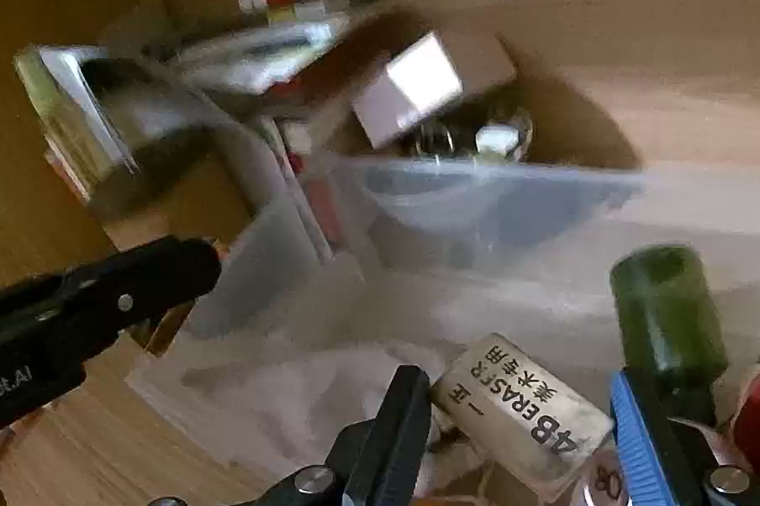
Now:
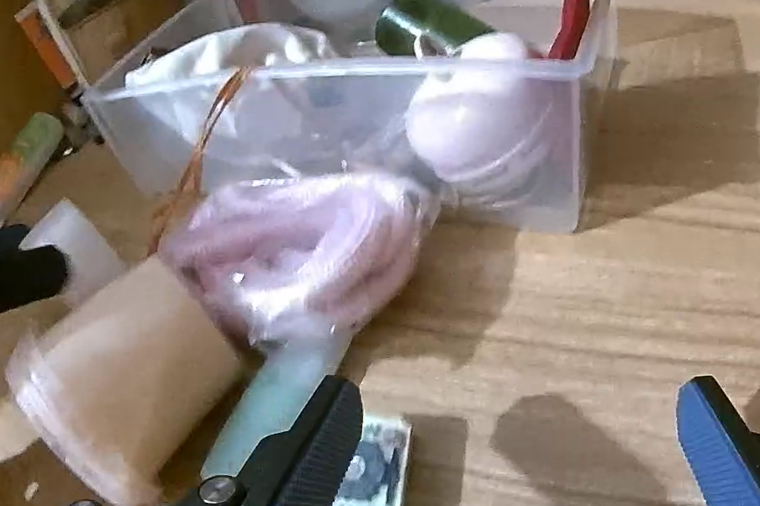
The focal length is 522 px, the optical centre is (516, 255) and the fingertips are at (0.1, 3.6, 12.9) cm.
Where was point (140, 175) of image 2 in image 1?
[200, 446]
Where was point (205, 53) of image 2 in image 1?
[290, 398]
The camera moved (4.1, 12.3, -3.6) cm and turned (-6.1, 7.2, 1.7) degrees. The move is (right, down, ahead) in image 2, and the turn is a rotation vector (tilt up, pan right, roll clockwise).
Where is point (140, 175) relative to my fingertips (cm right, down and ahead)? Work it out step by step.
Match in image 1: (200, 446)
Lens distortion: too large to triangulate
Depth by eye ≈ 23.6 cm
Right of the camera ≈ -21.2 cm
Down from the camera ≈ -4.5 cm
Offset = (right, down, depth) − fingertips = (-21.2, -4.5, 23.6) − (0.1, 3.6, 12.9) = (-21.3, -8.1, 10.7) cm
Would the fingertips close on that exact spot? no
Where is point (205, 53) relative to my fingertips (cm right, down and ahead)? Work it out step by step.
Match in image 1: (290, 398)
Lens distortion: too large to triangulate
Depth by eye ≈ 19.0 cm
Right of the camera ≈ -13.9 cm
Down from the camera ≈ -9.0 cm
Offset = (right, down, depth) − fingertips = (-13.9, -9.0, 19.0) − (0.1, 3.6, 12.9) = (-14.0, -12.6, 6.1) cm
Would the fingertips close on that exact spot? no
